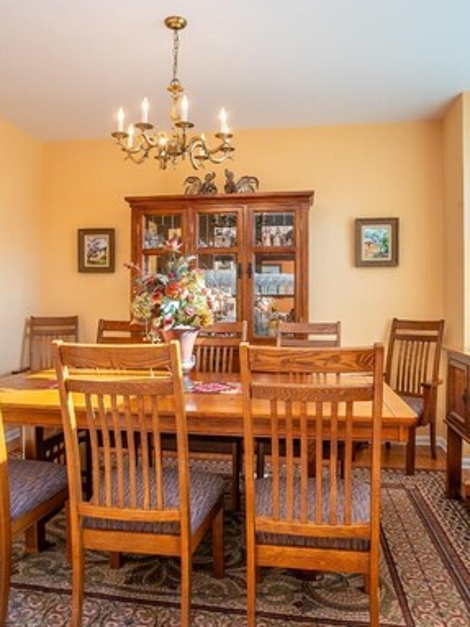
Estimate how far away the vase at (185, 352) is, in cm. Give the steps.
Opposite edges: (184, 326), (184, 375)
True size ≈ 22.3 cm
Apparent size = 375 - 326 = 49 px
Focal length ≈ 460 px
Depth = focal length · true size / apparent size = 460 · 22.3 / 49 = 209.3 cm
